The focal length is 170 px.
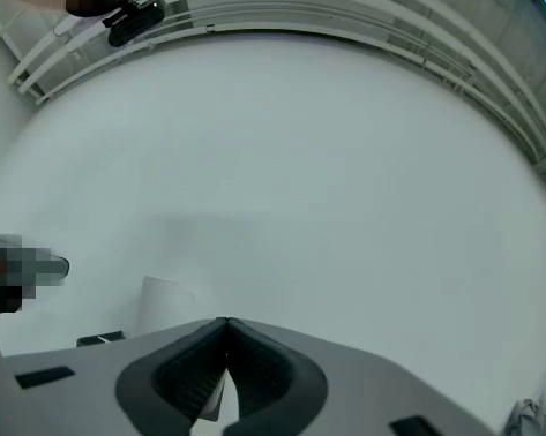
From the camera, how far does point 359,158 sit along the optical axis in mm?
373

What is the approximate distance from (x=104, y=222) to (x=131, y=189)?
8.6 cm

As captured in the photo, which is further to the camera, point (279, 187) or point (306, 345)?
point (279, 187)

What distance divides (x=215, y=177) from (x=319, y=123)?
0.287 meters

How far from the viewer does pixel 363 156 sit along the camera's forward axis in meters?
0.378

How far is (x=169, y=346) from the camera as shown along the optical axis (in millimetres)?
56

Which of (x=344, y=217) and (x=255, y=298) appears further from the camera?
(x=344, y=217)

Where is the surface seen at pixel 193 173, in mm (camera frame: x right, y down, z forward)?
(-148, -87, 304)

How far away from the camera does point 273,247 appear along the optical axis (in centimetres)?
26.8

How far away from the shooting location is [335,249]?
280mm

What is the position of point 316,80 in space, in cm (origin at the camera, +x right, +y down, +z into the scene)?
(16.8, -46.7, 52.6)

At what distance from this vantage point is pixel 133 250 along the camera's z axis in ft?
0.756

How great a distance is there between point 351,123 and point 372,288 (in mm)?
393

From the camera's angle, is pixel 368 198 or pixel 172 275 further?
pixel 368 198

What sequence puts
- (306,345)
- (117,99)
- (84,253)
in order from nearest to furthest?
(306,345) → (84,253) → (117,99)

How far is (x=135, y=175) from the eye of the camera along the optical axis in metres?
0.289

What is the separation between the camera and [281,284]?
0.811 feet

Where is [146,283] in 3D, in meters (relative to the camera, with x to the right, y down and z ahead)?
(-0.195, 0.102, 0.214)

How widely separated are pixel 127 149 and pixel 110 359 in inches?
18.16

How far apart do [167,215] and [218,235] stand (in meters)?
0.101

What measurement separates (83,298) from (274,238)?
14.44 inches

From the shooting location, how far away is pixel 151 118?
0.366 meters

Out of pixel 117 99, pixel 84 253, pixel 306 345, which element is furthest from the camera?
pixel 117 99
